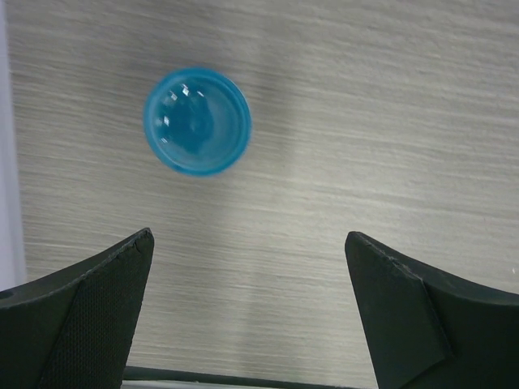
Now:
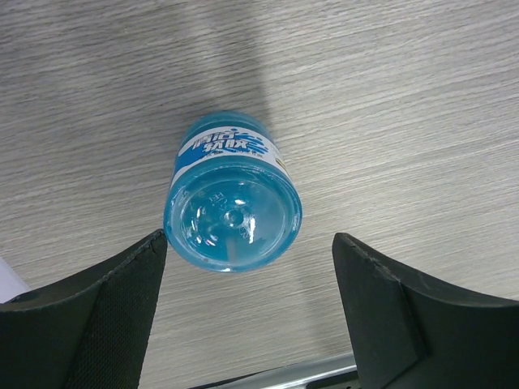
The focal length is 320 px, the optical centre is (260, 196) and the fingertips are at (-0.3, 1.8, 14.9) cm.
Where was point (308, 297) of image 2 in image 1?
[249, 296]
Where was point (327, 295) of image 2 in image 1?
[266, 301]
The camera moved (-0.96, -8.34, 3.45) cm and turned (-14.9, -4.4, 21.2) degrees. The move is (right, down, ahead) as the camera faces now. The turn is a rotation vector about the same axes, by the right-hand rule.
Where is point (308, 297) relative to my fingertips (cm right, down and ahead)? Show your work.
Same point in image 1: (249, 296)
Lens distortion: small
Corrected for the turn = (249, 296) rotated by (14.9, 4.4, -21.2) degrees = (294, 205)
Disparity in y = 205 - 297 = -92 px
Pixels from centre = 205 - 196 = 9 px
Depth = (focal length * move down - pixels from centre * move ahead) / disparity = (320 * (-8.34) - 9 * 3.45) / (-92) = (-2668.8 - 31.05) / (-92) = -2699.85 / (-92) = 29.3 cm
Right of the camera = (x - centre x) * depth / focal length = (308 - 260) * 29.3 / 320 = 4.4 cm
Down from the camera = (y - centre y) * depth / focal length = (297 - 196) * 29.3 / 320 = 9.2 cm
From the fingertips = (right, down, depth) - fingertips = (4.4, 9.2, 29.3) - (-0.3, 1.8, 14.9) = (4.7, 7.4, 14.4) cm
Between the fingers? no
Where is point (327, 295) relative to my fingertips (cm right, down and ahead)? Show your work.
Same point in image 1: (266, 301)
Lens distortion: small
Corrected for the turn = (266, 301) rotated by (14.9, 4.4, -21.2) degrees = (311, 203)
Disparity in y = 203 - 295 = -92 px
Pixels from centre = 203 - 196 = 7 px
Depth = (focal length * move down - pixels from centre * move ahead) / disparity = (320 * (-8.34) - 7 * 3.45) / (-92) = (-2668.8 - 24.15) / (-92) = -2692.95 / (-92) = 29.3 cm
Right of the camera = (x - centre x) * depth / focal length = (327 - 260) * 29.3 / 320 = 6.1 cm
Down from the camera = (y - centre y) * depth / focal length = (295 - 196) * 29.3 / 320 = 9.1 cm
From the fingertips = (right, down, depth) - fingertips = (6.1, 9.1, 29.3) - (-0.3, 1.8, 14.9) = (6.4, 7.3, 14.4) cm
Between the fingers? no
